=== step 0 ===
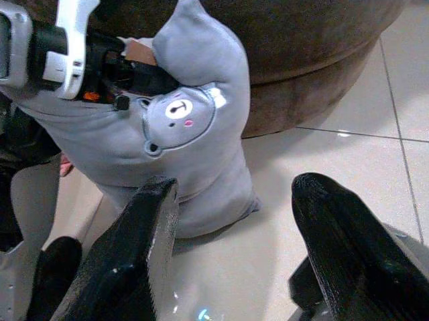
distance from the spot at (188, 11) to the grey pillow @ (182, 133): 111mm
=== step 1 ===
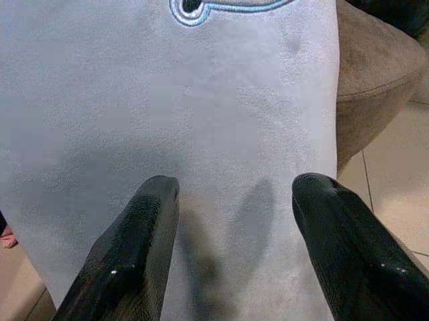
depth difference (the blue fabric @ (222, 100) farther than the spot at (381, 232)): 70mm
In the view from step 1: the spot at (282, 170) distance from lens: 141mm
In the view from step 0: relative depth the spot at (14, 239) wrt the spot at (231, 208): -109mm
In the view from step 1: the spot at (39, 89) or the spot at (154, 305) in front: the spot at (154, 305)
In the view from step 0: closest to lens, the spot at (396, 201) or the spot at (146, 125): the spot at (146, 125)
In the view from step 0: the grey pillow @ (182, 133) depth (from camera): 274mm
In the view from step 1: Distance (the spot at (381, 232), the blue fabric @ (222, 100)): 91mm
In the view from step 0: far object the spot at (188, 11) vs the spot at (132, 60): the spot at (132, 60)
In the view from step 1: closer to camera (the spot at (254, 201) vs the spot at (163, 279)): the spot at (163, 279)
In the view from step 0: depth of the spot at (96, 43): 222mm
